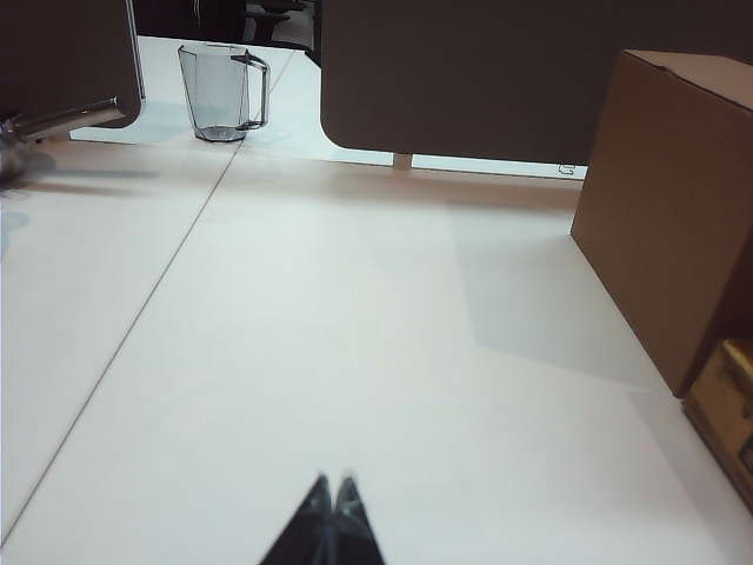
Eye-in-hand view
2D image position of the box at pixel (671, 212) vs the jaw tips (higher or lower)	Higher.
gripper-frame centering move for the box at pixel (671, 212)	Right 198 mm; down 53 mm.
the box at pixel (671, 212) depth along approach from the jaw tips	276 mm.
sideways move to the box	Right 198 mm.
